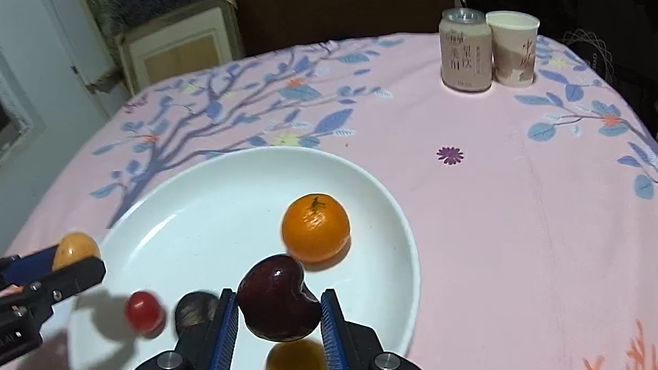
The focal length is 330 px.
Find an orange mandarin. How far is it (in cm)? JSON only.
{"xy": [315, 227], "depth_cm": 20.6}
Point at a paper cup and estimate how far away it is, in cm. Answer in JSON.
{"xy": [513, 47], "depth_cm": 27.3}
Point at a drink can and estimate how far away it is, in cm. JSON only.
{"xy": [465, 51], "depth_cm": 29.4}
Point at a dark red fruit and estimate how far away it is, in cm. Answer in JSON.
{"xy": [280, 305], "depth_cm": 11.1}
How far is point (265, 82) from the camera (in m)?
0.476
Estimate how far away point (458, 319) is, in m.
0.176
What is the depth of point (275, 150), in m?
0.283
